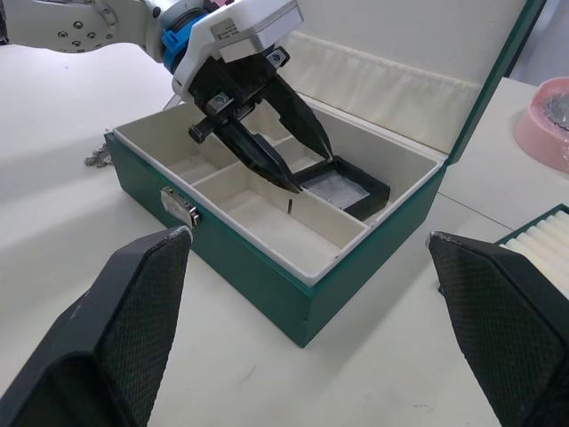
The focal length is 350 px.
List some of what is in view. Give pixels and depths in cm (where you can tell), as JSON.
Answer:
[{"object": "black-framed display case", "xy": [343, 185], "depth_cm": 31.9}, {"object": "silver chain", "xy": [88, 158]}]

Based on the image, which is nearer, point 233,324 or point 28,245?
point 233,324

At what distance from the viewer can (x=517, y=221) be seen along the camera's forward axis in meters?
0.322

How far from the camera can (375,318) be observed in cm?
23.7

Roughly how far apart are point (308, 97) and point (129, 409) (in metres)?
0.341

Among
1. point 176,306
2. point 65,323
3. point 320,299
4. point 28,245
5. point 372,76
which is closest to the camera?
point 65,323

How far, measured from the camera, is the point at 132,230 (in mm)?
285

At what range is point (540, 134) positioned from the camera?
393mm

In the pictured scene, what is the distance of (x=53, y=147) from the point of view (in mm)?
369

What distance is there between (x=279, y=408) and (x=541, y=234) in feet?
0.821

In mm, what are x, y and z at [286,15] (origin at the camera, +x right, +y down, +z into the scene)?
(2, -110, 192)

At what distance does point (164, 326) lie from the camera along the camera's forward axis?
8.1 centimetres

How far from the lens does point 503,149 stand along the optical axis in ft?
1.386

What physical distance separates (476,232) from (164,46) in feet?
0.993

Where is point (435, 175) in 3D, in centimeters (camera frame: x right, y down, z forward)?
(11.7, -2.9, 26.7)

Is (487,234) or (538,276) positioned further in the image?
(487,234)

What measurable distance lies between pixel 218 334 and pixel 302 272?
0.078 meters

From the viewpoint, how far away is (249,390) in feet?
0.651
